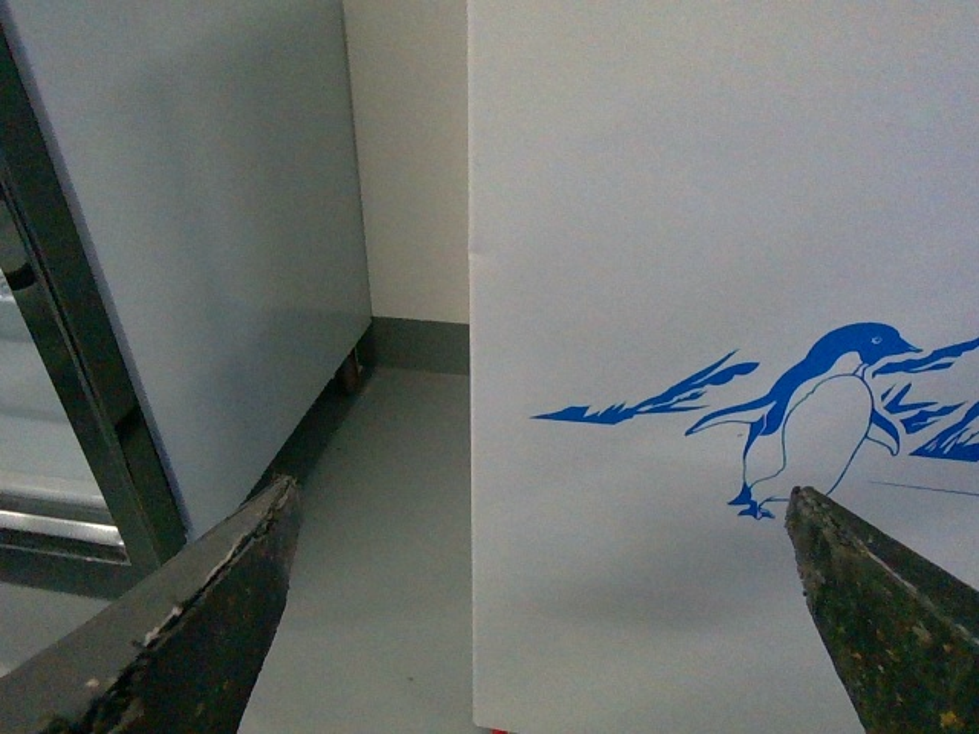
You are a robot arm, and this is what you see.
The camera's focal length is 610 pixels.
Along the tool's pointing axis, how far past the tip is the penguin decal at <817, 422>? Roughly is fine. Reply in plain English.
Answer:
That'd be 19 centimetres.
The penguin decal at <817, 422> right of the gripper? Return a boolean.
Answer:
True
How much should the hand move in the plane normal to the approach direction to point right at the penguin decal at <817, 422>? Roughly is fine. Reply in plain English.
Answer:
Move 17 centimetres to the right and 12 centimetres down.
